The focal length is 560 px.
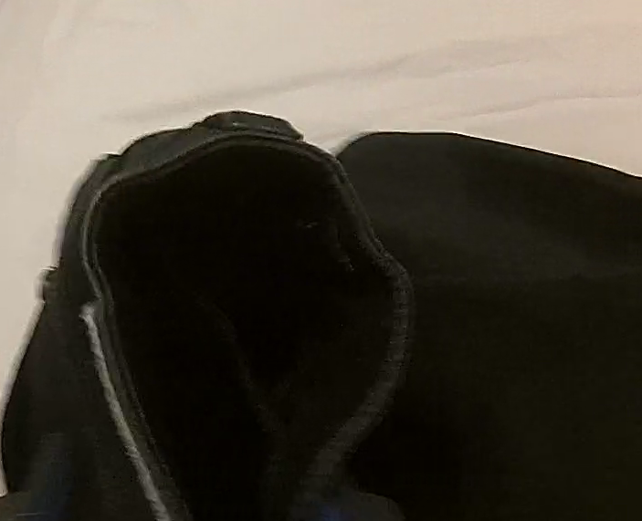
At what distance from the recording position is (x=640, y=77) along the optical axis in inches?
8.22

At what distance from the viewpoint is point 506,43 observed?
255 millimetres

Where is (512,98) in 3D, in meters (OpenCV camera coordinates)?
(0.091, -0.075, 0.243)

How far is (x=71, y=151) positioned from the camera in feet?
1.573

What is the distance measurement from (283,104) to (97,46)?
1.085 feet

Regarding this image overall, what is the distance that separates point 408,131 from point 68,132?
1.244ft

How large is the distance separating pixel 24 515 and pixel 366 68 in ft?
0.918

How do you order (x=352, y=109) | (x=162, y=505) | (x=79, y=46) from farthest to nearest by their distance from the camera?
(x=79, y=46) → (x=352, y=109) → (x=162, y=505)

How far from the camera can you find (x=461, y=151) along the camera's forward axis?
244 mm

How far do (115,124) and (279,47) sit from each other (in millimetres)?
176

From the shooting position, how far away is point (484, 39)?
0.263 metres

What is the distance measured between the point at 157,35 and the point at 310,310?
421 mm

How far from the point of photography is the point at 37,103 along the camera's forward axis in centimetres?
59.3

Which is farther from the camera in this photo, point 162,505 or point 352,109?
point 352,109

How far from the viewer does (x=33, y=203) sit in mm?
492

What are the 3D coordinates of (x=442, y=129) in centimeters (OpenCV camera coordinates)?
(5.9, -6.2, 26.0)

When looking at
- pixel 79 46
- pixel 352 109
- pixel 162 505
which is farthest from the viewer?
pixel 79 46

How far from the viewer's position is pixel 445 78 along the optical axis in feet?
0.883

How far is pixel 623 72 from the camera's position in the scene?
0.703 ft

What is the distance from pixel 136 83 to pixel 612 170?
39.2 cm

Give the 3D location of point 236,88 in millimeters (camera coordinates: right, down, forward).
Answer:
(-53, -116, 364)

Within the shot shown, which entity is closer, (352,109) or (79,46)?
(352,109)
